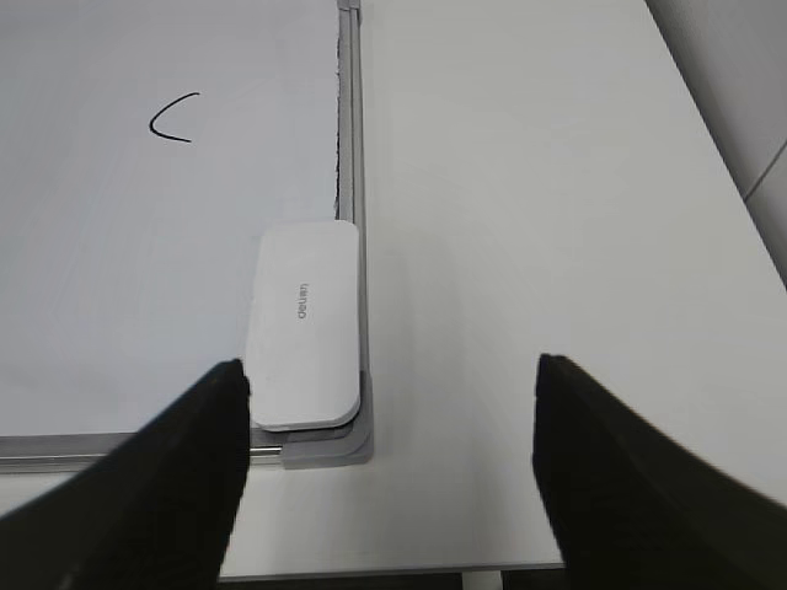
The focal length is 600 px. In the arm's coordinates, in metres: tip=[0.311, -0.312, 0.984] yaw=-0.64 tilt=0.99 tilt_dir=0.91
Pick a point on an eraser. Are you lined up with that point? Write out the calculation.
Eraser: at (305, 325)
Spot straight below the gripper: (368, 556)
Offset right in the image ≈ -0.036 m
Offset up in the image ≈ 0.114 m
Image right, in the arm's axes = (cos(yaw), sin(yaw)) = (cos(-0.64), sin(-0.64)) = (0.802, -0.597)
Image up, in the arm's axes = (-sin(yaw), cos(yaw)) = (0.597, 0.802)
Move = offset right × image right + offset up × image up = -0.036 × (0.802, -0.597) + 0.114 × (0.597, 0.802) = (0.039, 0.113) m
Target = tip + move = (0.311, -0.312) + (0.039, 0.113) = (0.350, -0.199) m
Length of the move = √(0.039² + 0.113²) = 0.120 m
Lined up (within 0.02 m)? 0.120 ≥ 0.02, so no
